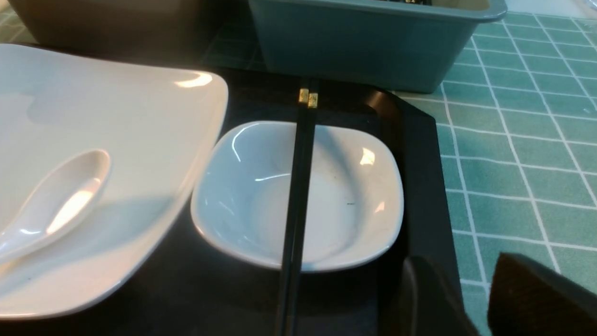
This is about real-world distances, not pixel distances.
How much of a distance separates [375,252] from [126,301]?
136 mm

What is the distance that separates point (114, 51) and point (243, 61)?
122 millimetres

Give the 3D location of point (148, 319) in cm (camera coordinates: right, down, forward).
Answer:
(-7.9, 8.0, 22.9)

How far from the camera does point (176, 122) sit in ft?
1.100

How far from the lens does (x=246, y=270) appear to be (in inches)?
9.93

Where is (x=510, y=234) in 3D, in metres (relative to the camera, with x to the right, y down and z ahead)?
(0.142, 0.044, 0.287)

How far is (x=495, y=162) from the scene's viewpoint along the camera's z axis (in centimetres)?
34.1

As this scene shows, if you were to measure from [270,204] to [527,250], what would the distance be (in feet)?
0.557

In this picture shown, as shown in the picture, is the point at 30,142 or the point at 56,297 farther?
the point at 30,142

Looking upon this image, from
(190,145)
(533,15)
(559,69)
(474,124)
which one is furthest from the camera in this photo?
(533,15)

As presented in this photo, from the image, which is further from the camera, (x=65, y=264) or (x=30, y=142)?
(x=30, y=142)

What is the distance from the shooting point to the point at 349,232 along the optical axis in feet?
0.892

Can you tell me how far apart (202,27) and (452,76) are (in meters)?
0.253

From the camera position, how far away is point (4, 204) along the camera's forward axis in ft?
0.901

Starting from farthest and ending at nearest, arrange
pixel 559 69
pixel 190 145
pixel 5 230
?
pixel 559 69
pixel 190 145
pixel 5 230

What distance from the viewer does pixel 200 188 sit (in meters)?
0.255

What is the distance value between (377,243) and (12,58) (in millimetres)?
352

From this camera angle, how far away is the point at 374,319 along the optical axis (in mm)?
232

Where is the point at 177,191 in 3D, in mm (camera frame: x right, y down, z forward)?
(-77, 15, 277)

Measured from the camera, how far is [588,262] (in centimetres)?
27.2

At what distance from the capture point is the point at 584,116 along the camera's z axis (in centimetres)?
39.7

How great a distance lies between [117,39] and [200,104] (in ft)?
0.437

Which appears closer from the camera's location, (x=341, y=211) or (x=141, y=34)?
(x=341, y=211)
